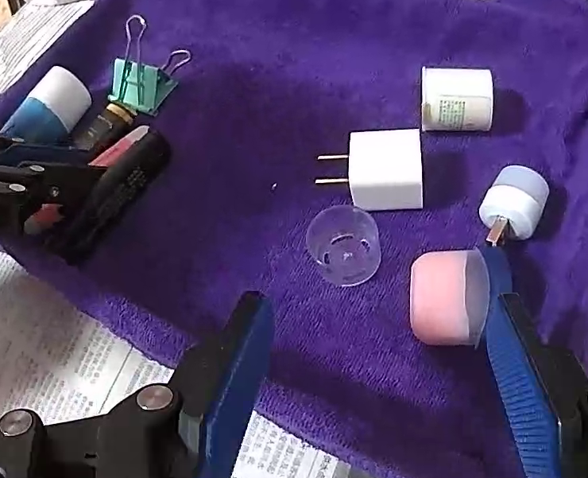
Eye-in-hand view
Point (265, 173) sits 23 centimetres from the camera.
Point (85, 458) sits 7 centimetres from the camera.
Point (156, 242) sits 22 centimetres from the camera.
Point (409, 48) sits 24 centimetres from the camera.
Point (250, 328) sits 11 centimetres from the camera.
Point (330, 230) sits 20 centimetres from the camera.
